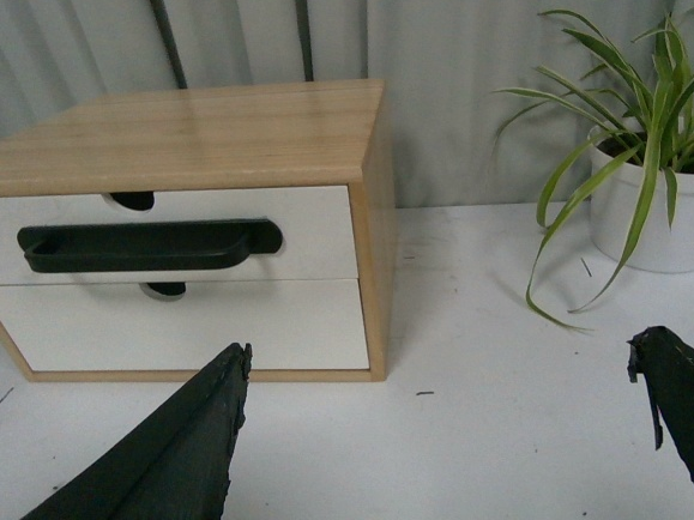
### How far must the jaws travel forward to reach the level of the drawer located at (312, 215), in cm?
Looks like 22.1 cm.

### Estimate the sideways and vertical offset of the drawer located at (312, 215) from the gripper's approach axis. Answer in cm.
It's 5.9 cm to the left and 8.3 cm down.

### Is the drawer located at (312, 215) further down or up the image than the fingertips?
The drawer located at (312, 215) is further up in the image.

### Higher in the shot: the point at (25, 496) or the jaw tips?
The jaw tips are higher in the shot.

